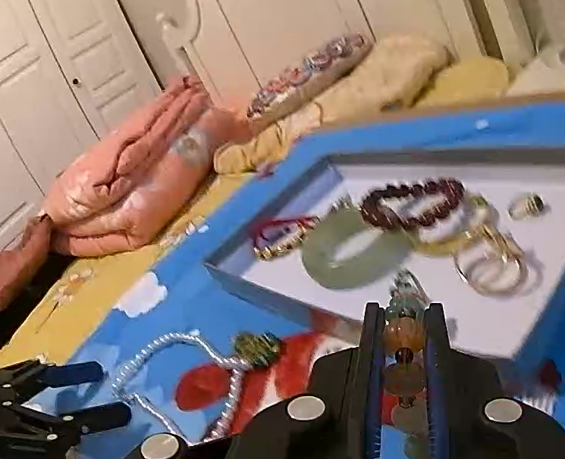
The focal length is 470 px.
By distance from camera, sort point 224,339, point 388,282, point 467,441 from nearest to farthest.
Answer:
point 467,441 < point 388,282 < point 224,339

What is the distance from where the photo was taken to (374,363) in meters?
0.093

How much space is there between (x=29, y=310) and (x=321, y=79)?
3.787 ft

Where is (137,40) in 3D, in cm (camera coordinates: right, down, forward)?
(-84.0, -99.5, 233.7)

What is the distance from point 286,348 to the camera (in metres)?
0.305

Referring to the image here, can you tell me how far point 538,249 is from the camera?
0.246 meters

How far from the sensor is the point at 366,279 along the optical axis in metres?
0.310

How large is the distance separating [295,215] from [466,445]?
1.259 feet

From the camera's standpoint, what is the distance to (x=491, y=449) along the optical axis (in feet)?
0.212

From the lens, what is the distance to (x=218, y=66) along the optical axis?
1.881 metres

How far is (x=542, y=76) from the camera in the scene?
2.590 ft

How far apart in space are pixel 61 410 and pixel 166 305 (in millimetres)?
154

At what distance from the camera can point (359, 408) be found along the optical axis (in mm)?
79

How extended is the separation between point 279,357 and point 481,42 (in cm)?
103.2

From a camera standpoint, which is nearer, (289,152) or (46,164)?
(289,152)

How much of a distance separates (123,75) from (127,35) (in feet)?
0.710

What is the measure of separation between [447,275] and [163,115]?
47.86 inches

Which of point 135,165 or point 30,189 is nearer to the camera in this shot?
point 135,165

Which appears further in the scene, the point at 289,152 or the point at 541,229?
the point at 289,152

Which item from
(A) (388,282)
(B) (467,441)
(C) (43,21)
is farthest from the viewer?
(C) (43,21)

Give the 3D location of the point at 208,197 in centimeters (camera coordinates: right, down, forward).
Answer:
(-20.0, -8.4, 125.3)

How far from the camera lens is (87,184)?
122.7cm

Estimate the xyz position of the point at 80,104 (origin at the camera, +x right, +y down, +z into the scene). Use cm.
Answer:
(-107.5, -60.8, 220.9)
